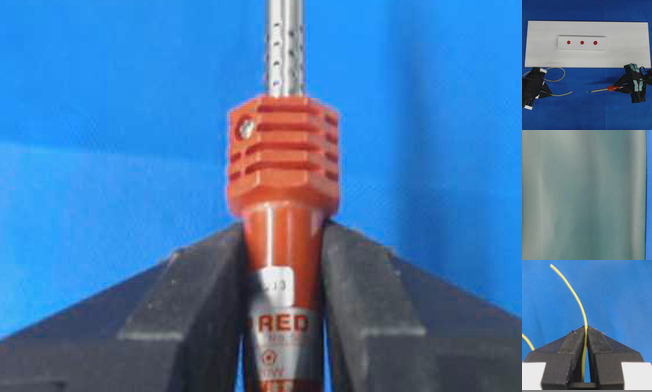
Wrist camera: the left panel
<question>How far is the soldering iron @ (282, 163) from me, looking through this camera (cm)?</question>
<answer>Roughly 15 cm</answer>
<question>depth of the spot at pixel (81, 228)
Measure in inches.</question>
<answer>Roughly 9 in</answer>
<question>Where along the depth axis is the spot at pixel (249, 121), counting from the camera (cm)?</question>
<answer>Roughly 15 cm</answer>
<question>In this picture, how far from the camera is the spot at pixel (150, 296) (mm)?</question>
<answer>Roughly 103 mm</answer>
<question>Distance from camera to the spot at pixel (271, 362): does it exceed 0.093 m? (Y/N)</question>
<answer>Y</answer>
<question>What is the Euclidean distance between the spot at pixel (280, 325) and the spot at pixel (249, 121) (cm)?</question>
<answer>Roughly 4 cm</answer>
